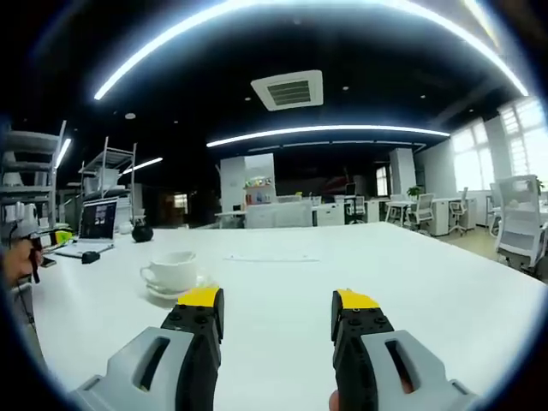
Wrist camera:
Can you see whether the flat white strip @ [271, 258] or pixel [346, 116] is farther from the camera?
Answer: pixel [346, 116]
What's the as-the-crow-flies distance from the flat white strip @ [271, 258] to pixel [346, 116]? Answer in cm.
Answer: 356.2 cm
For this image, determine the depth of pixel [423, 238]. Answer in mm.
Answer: 499 mm
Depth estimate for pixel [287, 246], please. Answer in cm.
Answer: 65.1 cm
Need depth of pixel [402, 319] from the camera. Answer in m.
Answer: 0.164 m
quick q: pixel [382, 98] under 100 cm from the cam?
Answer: no
